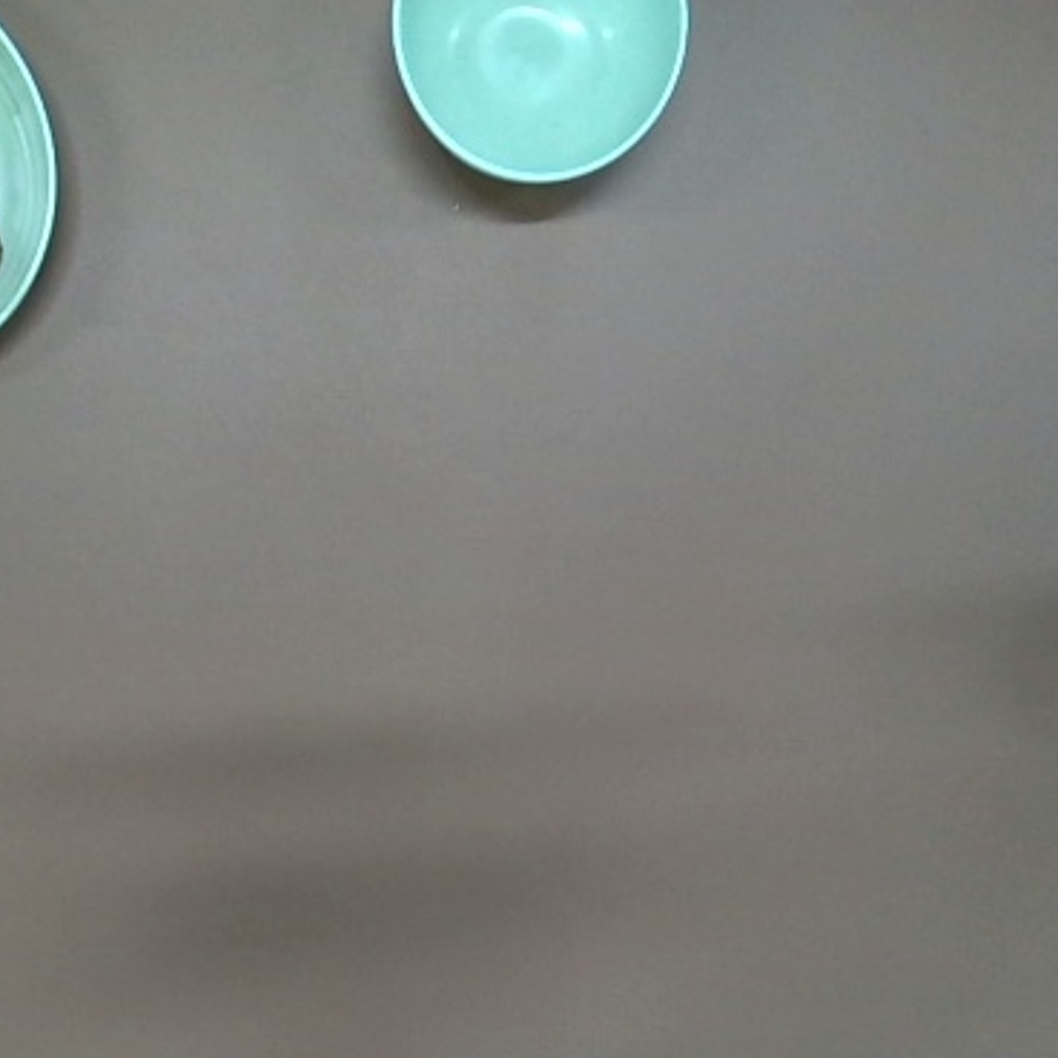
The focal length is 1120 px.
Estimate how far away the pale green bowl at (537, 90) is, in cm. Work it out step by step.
Real size ≈ 12.2 cm
Opposite edges: (408, 90), (672, 90)
Size in the image = 672 - 408 = 264 px
Depth = focal length · real size / size in the image = 1120 · 12.2 / 264 = 51.8 cm
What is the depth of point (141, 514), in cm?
59.4
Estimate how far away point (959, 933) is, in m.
0.657
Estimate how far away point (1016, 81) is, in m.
0.559
